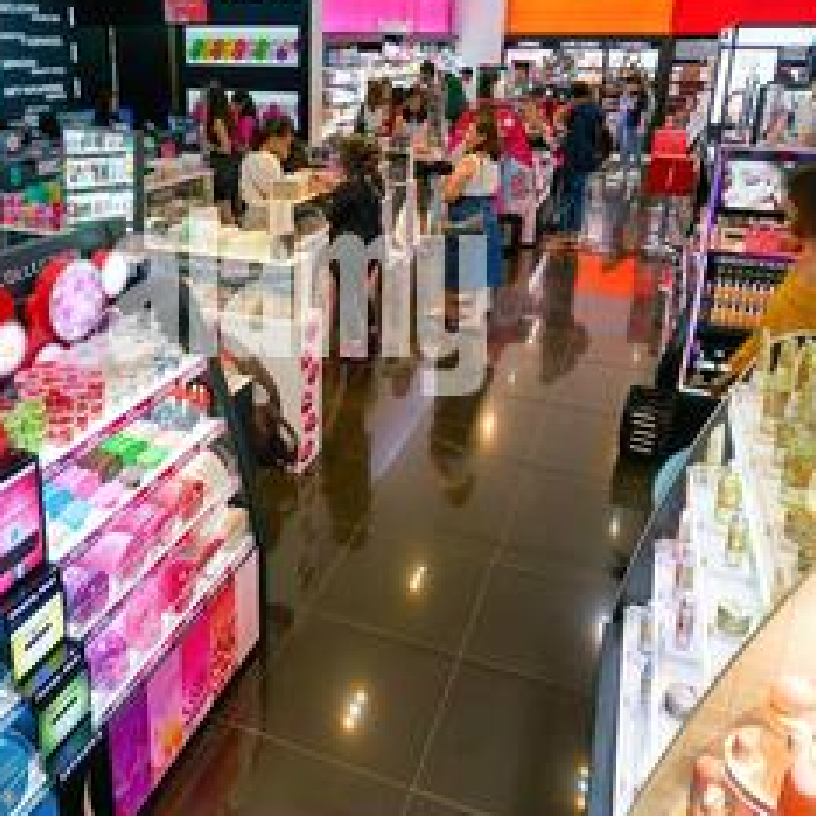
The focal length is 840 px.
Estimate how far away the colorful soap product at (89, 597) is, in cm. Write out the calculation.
Endpoints: (79, 565), (79, 632)
True size ~ 17.6 cm
Size in pixels = 632 - 565 = 67 px
Depth = focal length * true size / size in pixels = 840 * 17.6 / 67 = 220.7 cm
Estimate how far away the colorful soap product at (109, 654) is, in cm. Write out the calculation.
Endpoints: (103, 627), (114, 692)
True size ~ 18.2 cm
Size in pixels = sqrt((114 - 103)**2 + (692 - 627)**2) = 66 px
Depth = focal length * true size / size in pixels = 840 * 18.2 / 66 = 231.6 cm
